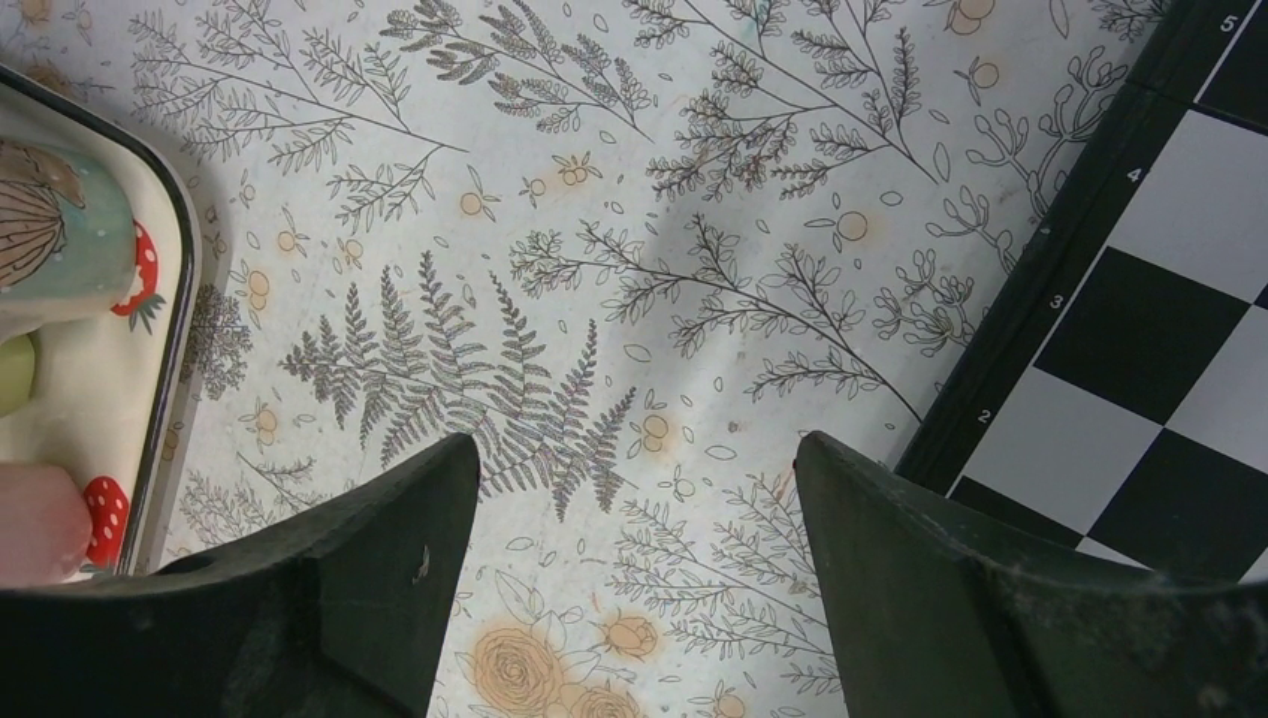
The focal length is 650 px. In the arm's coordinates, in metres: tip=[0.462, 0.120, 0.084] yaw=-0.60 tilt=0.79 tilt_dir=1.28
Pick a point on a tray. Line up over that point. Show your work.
Tray: at (90, 425)
Going straight down, the gripper lands at: (705, 389)
Error right in the image ≈ -0.305 m
Error up in the image ≈ -0.033 m
Image right, in the arm's axes = (cos(yaw), sin(yaw)) = (cos(-0.60), sin(-0.60)) = (0.825, -0.565)
Image up, in the arm's axes = (-sin(yaw), cos(yaw)) = (0.565, 0.825)
Move = error right × image right + error up × image up = -0.305 × (0.825, -0.565) + (-0.033) × (0.565, 0.825) = (-0.270, 0.145) m
Target = tip + move = (0.462, 0.120) + (-0.270, 0.145) = (0.192, 0.265) m
Length of the move = √((-0.270)² + 0.145²) = 0.306 m
Already lined up (within 0.02 m)? 0.306 ≥ 0.02, so no
